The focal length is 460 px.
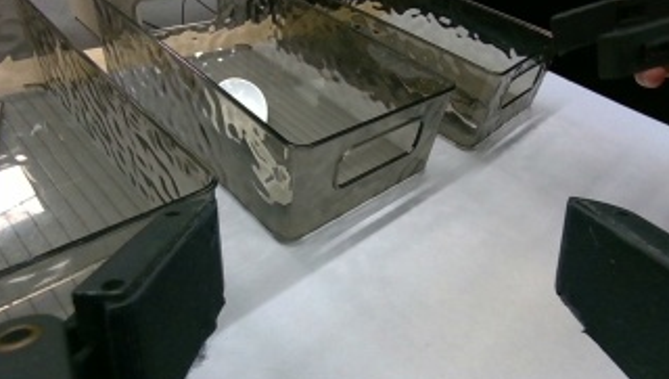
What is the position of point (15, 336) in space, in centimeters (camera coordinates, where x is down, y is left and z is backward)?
(2.0, 4.3, -6.3)

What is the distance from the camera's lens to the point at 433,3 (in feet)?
1.726

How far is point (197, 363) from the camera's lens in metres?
0.224

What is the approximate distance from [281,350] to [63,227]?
0.149m

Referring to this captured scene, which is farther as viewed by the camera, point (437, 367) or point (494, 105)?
point (494, 105)

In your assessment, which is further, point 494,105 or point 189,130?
point 494,105

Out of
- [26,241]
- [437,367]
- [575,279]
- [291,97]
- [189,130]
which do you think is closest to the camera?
[575,279]

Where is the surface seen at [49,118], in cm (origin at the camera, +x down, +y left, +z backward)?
(-5.3, 21.4, -34.9)

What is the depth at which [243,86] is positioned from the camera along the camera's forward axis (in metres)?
0.378

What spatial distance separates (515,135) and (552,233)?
136 mm

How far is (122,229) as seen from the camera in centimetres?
18.1

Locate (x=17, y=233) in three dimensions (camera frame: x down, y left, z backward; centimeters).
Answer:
(2.5, 17.9, -26.4)

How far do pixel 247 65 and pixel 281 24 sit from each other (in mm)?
54

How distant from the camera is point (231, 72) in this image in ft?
1.466

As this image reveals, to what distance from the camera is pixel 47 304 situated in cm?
17.9

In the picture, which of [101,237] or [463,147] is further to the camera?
[463,147]

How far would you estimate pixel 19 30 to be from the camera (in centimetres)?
35.1

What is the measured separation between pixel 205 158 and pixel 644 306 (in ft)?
0.956

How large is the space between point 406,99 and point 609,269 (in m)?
0.300

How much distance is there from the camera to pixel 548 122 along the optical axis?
46.9 centimetres

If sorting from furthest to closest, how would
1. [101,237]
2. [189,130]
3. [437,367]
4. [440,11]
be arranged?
[440,11] > [189,130] > [437,367] > [101,237]

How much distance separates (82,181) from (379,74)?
0.762ft

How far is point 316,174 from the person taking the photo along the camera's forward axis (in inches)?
10.21
